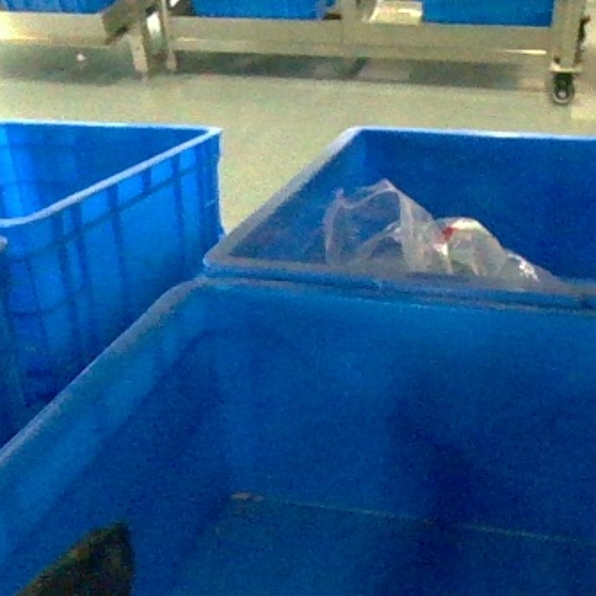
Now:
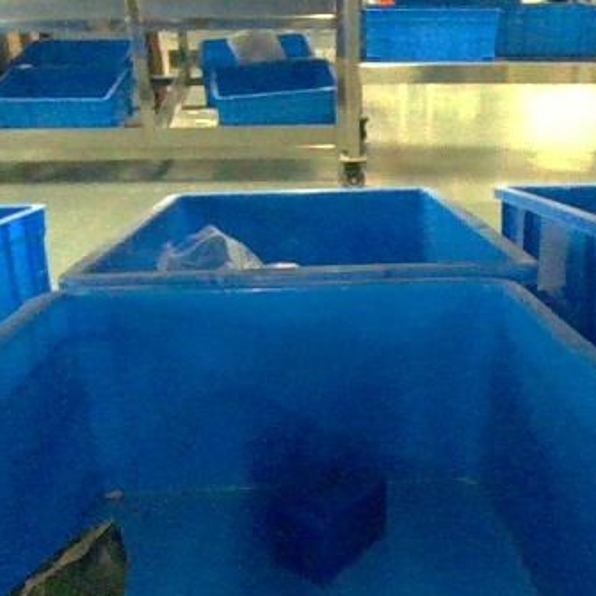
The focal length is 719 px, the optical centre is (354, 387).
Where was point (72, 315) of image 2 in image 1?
[209, 309]
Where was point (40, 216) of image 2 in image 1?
[214, 141]
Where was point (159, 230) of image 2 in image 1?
[333, 173]
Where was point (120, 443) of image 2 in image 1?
[252, 447]
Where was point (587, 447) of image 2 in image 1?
out of view
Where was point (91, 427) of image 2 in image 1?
[224, 427]
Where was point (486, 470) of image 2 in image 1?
out of view
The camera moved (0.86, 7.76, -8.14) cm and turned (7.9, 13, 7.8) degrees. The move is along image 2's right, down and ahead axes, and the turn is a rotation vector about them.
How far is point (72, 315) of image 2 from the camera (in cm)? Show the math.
Same point in image 1: (209, 309)
Lens distortion: small
Without the rotation = (209, 309) rotated by (-7.9, -13, -7.8) degrees = (26, 440)
Shift in y = 440 − 315 = 125 px
Pixels from centre = 440 − 387 = 53 px
Depth = (focal length × move down − pixels from centre × move ahead) ÷ shift = (719 × 7.76 − 53 × (-8.14)) ÷ 125 = (5579.44 − (-431.42)) ÷ 125 = 6010.86 ÷ 125 = 48.1 cm
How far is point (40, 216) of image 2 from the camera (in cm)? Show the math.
Same point in image 1: (214, 141)
Lens distortion: small
Without the rotation = (214, 141) rotated by (-7.9, -13, -7.8) degrees = (15, 266)
Shift in y = 266 − 216 = 50 px
Pixels from centre = 266 − 387 = -121 px
Depth = (focal length × move down − pixels from centre × move ahead) ÷ shift = (719 × 7.76 − (-121) × (-8.14)) ÷ 50 = (5579.44 − 984.94) ÷ 50 = 4594.5 ÷ 50 = 91.9 cm
